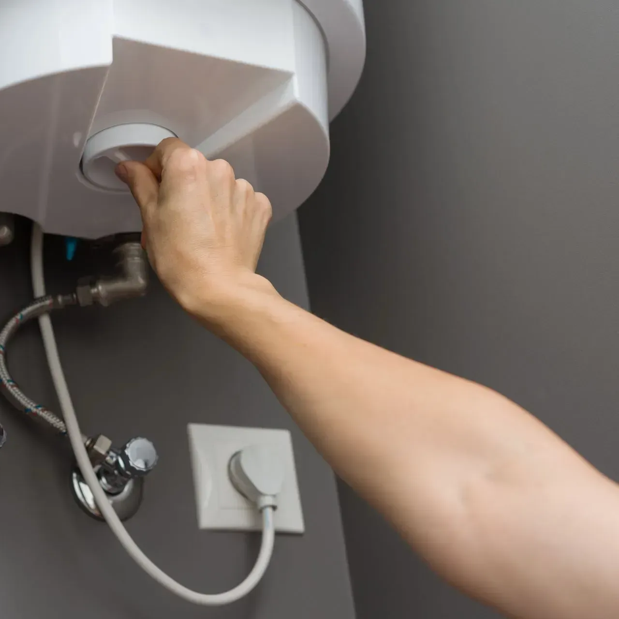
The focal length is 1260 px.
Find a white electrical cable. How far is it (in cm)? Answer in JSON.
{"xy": [101, 491], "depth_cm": 92.5}
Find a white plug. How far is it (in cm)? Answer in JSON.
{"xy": [258, 474], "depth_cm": 102.1}
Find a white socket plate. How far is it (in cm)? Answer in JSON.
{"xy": [223, 491], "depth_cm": 103.5}
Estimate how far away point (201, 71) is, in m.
0.832
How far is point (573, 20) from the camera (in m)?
0.907
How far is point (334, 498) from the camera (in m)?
1.101
